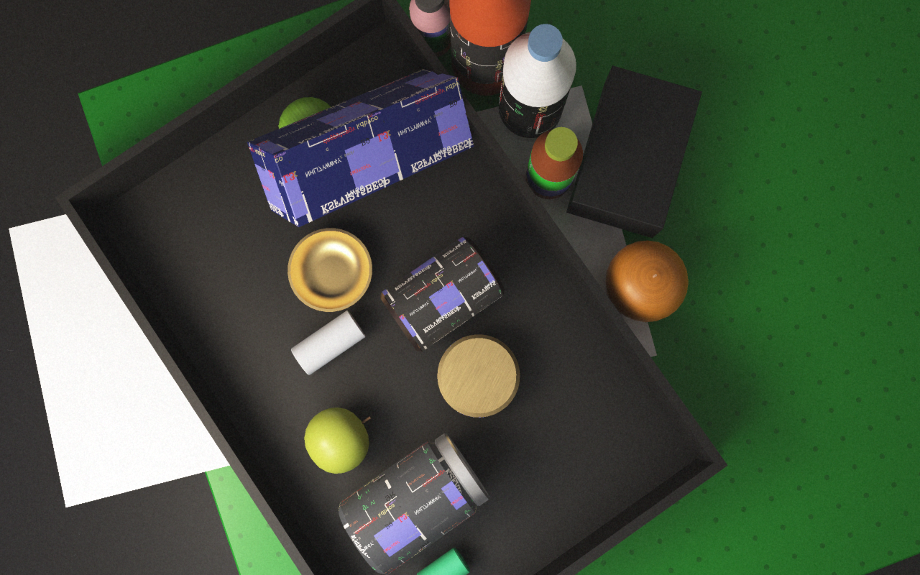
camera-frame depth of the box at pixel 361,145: 956 millimeters
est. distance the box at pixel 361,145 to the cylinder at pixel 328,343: 209 millimeters
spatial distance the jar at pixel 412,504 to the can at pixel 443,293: 207 millimeters
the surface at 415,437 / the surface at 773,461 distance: 378 millimeters
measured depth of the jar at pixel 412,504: 949 millimeters
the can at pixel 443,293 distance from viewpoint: 985 millimeters
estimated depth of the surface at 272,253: 1065 millimeters
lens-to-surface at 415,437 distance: 1042 millimeters
